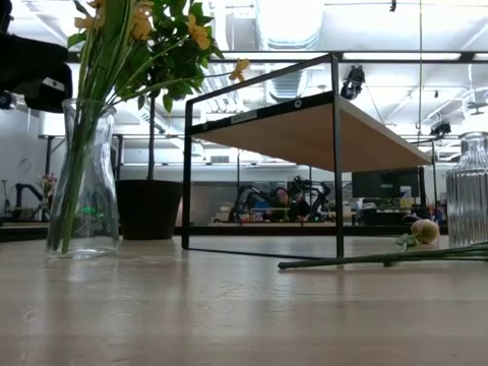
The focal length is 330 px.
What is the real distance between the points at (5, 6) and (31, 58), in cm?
10.2
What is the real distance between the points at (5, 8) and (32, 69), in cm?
10.4
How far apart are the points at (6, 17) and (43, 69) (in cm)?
10.0
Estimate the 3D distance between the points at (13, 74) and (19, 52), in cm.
2.2
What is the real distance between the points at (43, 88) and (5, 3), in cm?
9.2
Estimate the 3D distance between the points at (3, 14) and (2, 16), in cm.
0.3
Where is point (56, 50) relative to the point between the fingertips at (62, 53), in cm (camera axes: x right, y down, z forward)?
-0.3, -0.1, -0.4
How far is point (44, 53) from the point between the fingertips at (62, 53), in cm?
1.5
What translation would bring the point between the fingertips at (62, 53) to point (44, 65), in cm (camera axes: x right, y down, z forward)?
-1.7, 1.2, -0.1
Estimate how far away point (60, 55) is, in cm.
31.8
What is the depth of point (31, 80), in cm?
33.5
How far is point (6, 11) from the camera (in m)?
0.359
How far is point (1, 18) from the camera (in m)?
0.357
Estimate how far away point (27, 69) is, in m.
0.318
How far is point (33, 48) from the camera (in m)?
0.315
